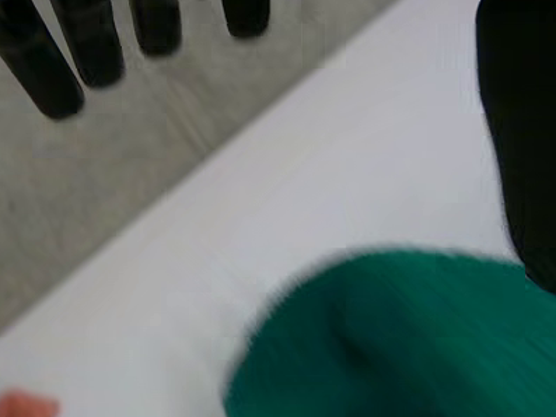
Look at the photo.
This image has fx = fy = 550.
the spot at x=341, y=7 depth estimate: 71.5 centimeters
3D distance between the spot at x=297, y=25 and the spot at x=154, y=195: 27.4 centimeters
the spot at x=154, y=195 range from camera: 64.3 centimeters
